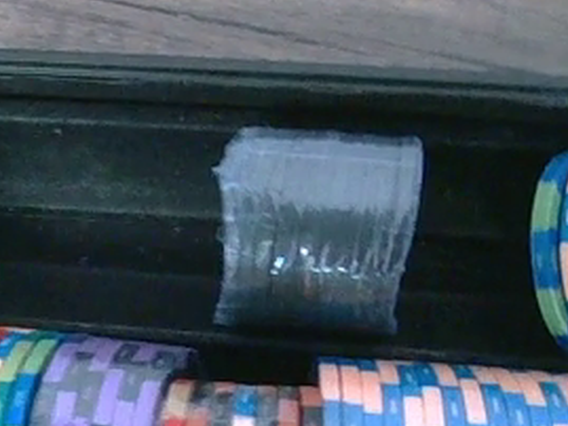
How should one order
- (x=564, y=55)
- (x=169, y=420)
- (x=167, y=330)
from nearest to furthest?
(x=169, y=420)
(x=167, y=330)
(x=564, y=55)

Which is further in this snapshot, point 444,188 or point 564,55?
point 564,55

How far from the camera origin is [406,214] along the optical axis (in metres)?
0.148

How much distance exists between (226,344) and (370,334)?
0.028 meters

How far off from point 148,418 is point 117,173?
0.064 metres

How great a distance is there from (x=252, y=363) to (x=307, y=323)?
0.015m

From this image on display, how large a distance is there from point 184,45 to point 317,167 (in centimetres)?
6.8

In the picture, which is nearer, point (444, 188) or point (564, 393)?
point (564, 393)

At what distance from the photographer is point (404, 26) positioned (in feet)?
0.676

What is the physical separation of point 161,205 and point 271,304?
4.4 centimetres

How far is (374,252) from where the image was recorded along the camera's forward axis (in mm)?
148

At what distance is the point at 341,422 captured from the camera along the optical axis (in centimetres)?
13.7

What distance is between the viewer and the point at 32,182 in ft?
0.592

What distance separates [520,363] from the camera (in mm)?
164

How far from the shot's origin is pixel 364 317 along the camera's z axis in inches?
6.04

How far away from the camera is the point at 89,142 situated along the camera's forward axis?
6.88 inches

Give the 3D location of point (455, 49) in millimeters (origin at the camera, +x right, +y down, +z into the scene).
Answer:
(39, -38, 205)

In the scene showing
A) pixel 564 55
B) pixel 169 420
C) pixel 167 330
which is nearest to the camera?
pixel 169 420

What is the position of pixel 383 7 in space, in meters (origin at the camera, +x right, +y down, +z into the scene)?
(0.023, -0.048, 0.207)

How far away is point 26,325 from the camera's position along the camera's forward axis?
0.160 meters

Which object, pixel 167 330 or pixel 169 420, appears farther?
pixel 167 330

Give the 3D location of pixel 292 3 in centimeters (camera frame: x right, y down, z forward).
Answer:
(0.1, -5.0, 20.6)

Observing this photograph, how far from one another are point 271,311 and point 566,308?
5.4cm
